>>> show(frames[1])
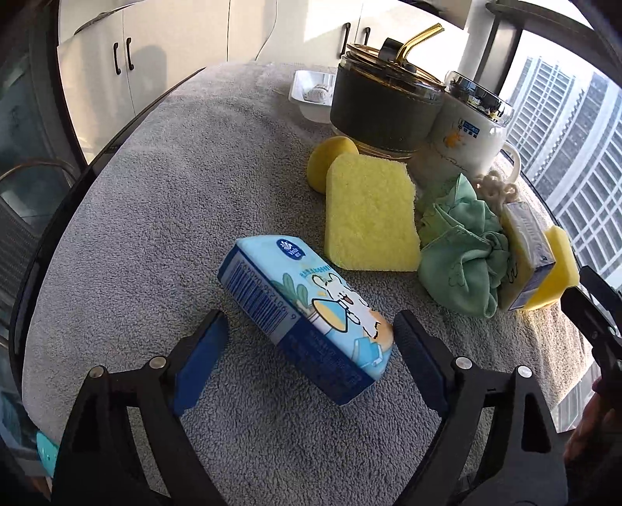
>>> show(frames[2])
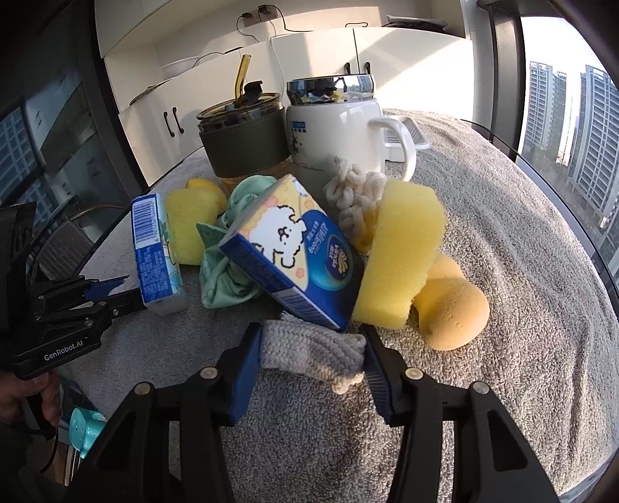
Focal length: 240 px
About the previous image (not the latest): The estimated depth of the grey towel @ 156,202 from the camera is 16.2 cm.
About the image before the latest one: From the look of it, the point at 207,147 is 21.1 cm from the camera.
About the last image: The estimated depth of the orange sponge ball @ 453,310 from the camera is 9.5 cm.
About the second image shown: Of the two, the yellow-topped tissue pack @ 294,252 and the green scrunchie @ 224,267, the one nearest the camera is the yellow-topped tissue pack.
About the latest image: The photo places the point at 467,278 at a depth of 14.4 cm.
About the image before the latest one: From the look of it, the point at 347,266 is 13.1 cm from the camera.
